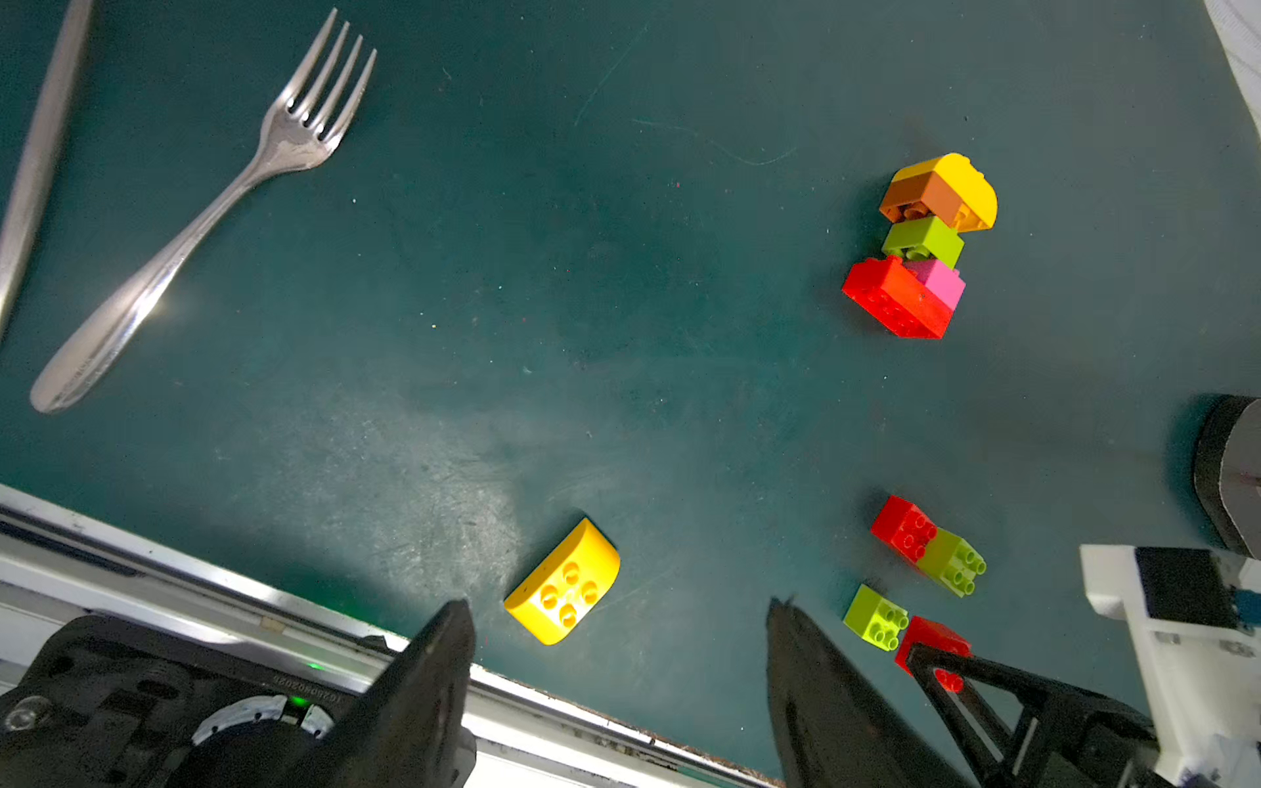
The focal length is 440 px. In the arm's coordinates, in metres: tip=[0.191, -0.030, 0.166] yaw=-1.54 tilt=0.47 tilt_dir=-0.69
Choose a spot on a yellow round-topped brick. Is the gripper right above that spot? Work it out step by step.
Yellow round-topped brick: at (562, 589)
Spot straight below the gripper: (533, 446)
Error right in the image ≈ 0.011 m
Error up in the image ≈ -0.069 m
Image right, in the arm's axes = (cos(yaw), sin(yaw)) = (cos(-1.54), sin(-1.54)) = (0.031, -1.000)
Image up, in the arm's axes = (-sin(yaw), cos(yaw)) = (1.000, 0.031)
Move = error right × image right + error up × image up = 0.011 × (0.031, -1.000) + (-0.069) × (1.000, 0.031) = (-0.069, -0.013) m
Target = tip + move = (0.191, -0.030) + (-0.069, -0.013) = (0.122, -0.043) m
Length of the move = √((-0.069)² + (-0.013)²) = 0.070 m
Lined up (within 0.02 m)? 0.070 ≥ 0.02, so no
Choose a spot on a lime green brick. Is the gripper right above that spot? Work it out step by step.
Lime green brick: at (877, 619)
Spot straight below the gripper: (533, 446)
Error right in the image ≈ 0.234 m
Error up in the image ≈ -0.134 m
Image right, in the arm's axes = (cos(yaw), sin(yaw)) = (cos(-1.54), sin(-1.54)) = (0.031, -1.000)
Image up, in the arm's axes = (-sin(yaw), cos(yaw)) = (1.000, 0.031)
Move = error right × image right + error up × image up = 0.234 × (0.031, -1.000) + (-0.134) × (1.000, 0.031) = (-0.127, -0.238) m
Target = tip + move = (0.191, -0.030) + (-0.127, -0.238) = (0.064, -0.268) m
Length of the move = √((-0.127)² + (-0.238)²) = 0.270 m
Lined up (within 0.02 m)? 0.270 ≥ 0.02, so no
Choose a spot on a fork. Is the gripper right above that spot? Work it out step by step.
Fork: at (299, 138)
Spot straight below the gripper: (533, 446)
Error right in the image ≈ -0.097 m
Error up in the image ≈ 0.139 m
Image right, in the arm's axes = (cos(yaw), sin(yaw)) = (cos(-1.54), sin(-1.54)) = (0.031, -1.000)
Image up, in the arm's axes = (-sin(yaw), cos(yaw)) = (1.000, 0.031)
Move = error right × image right + error up × image up = -0.097 × (0.031, -1.000) + 0.139 × (1.000, 0.031) = (0.136, 0.101) m
Target = tip + move = (0.191, -0.030) + (0.136, 0.101) = (0.327, 0.071) m
Length of the move = √(0.136² + 0.101²) = 0.169 m
Lined up (within 0.02 m)? 0.169 ≥ 0.02, so no
